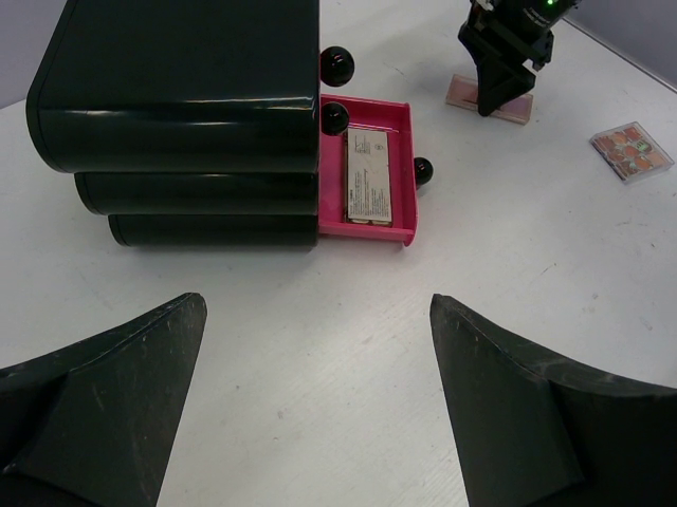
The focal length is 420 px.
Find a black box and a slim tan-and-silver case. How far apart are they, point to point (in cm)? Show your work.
Black box: at (180, 94), depth ~ 27.3 cm
Slim tan-and-silver case: at (369, 174), depth ~ 44.6 cm
Offset across the image ~ 14.3 cm
Depth offset = 44.6 - 27.3 = 17.3 cm
Straight-line distance = sqrt(offset across the image**2 + depth offset**2) = sqrt(14.3**2 + 17.3**2) = 22.4 cm
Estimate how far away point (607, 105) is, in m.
0.534
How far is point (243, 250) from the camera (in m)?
0.426
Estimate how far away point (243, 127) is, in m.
0.276
